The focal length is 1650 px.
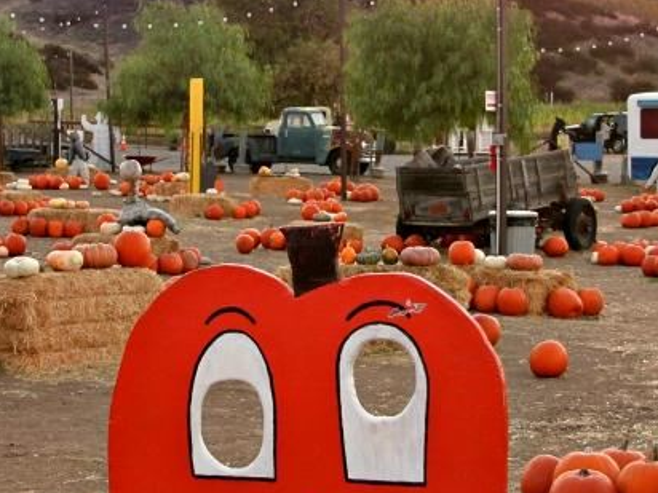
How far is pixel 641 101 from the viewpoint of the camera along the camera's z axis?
43679 mm

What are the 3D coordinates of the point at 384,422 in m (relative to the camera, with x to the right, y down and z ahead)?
(0.13, 0.42, 3.99)

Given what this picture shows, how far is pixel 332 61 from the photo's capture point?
6455cm

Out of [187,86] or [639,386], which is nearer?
[639,386]

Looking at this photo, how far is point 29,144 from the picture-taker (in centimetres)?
5433

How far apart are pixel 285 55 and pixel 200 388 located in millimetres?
70359

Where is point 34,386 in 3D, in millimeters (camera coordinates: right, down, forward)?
(-2230, 1064, 12529)

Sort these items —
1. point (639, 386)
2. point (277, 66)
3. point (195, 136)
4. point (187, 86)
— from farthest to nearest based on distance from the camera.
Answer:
point (277, 66), point (187, 86), point (195, 136), point (639, 386)

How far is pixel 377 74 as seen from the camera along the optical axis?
36418mm

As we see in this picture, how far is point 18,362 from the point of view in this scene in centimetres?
1304

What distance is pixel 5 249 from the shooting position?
76.2ft

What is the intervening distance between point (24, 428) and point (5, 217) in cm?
2043

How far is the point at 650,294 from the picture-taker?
64.1ft

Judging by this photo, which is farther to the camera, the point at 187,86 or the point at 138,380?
the point at 187,86

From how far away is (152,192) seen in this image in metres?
34.5

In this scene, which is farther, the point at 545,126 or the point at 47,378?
the point at 545,126

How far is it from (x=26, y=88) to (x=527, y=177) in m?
23.3

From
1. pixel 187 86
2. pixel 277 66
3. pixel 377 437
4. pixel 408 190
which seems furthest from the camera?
pixel 277 66

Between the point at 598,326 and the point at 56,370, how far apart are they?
19.5ft

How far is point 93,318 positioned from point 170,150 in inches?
1848

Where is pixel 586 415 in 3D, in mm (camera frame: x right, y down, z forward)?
(1782, 1169, 11389)

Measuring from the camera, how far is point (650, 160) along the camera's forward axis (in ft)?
147

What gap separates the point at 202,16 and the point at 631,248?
28785mm
